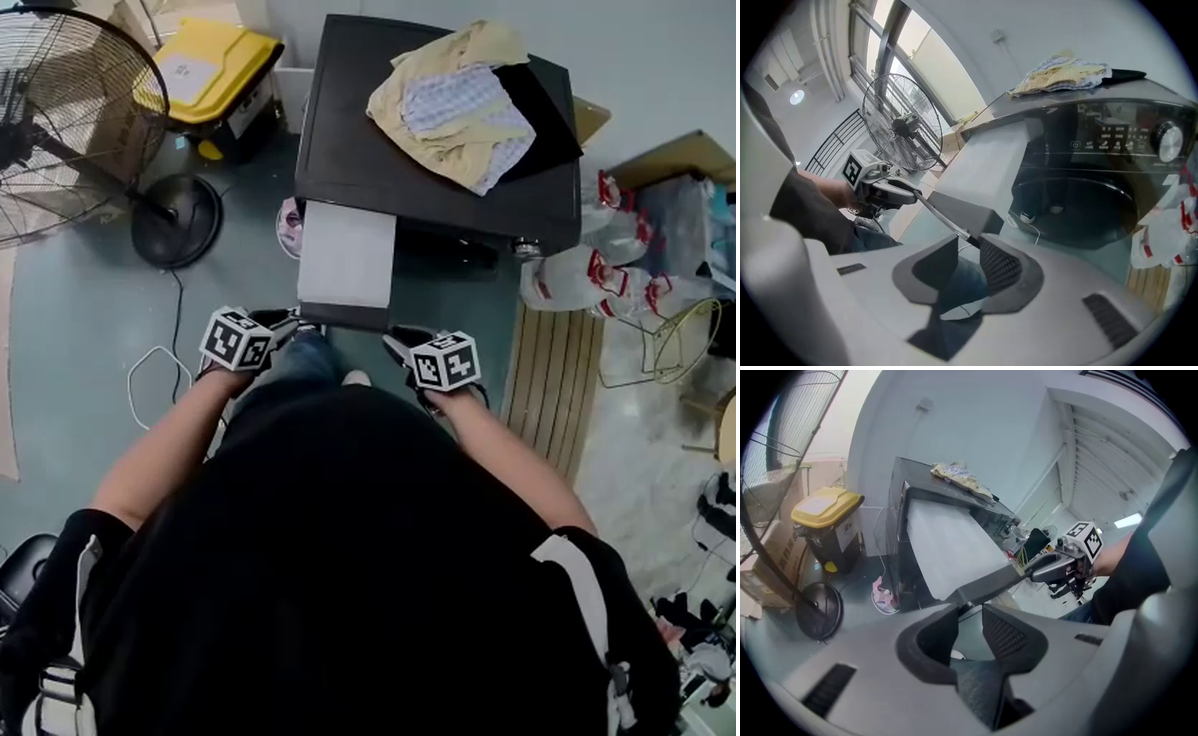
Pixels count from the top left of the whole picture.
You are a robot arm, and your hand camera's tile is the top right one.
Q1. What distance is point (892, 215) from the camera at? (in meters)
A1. 2.502 meters

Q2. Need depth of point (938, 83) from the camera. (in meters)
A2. 1.203 meters

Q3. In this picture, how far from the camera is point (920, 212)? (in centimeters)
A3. 183.6 centimeters

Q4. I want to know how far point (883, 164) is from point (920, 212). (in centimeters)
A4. 184.6 centimeters

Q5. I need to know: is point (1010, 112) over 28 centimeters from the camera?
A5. no

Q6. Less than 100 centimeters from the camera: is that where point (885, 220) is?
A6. no

